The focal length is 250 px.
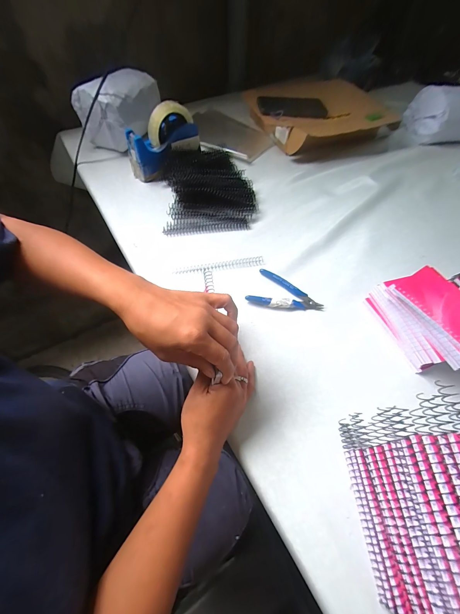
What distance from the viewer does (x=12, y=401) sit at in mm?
210

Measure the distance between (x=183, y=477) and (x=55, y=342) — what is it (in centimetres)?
123.6

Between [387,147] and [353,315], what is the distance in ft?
1.926

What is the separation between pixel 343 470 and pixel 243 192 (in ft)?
1.633

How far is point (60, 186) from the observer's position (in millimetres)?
791

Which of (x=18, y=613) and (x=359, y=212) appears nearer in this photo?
(x=18, y=613)

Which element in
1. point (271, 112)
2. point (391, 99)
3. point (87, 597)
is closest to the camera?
point (87, 597)

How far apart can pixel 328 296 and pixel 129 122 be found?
60.9 cm

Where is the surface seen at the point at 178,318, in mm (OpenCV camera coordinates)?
(-49, 10, 234)

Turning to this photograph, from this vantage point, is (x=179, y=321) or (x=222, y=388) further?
(x=222, y=388)

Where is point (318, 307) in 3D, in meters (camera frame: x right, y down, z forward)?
(0.147, 0.000, 0.412)

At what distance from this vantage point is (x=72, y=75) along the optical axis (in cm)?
68.3

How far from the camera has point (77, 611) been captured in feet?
0.613

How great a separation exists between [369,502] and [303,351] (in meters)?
0.182

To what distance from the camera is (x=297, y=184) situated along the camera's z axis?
1.834 ft

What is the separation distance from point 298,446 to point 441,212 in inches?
23.63

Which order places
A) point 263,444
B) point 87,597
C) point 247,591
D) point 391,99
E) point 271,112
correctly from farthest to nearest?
point 391,99 > point 247,591 > point 271,112 > point 263,444 > point 87,597

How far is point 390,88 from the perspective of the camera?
86.1 centimetres

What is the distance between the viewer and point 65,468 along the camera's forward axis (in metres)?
0.226

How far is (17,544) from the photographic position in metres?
0.168

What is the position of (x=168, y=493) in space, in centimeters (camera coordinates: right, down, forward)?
(-6.1, 18.5, 24.7)

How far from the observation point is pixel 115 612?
8.04 inches

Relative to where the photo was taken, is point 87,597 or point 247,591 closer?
point 87,597
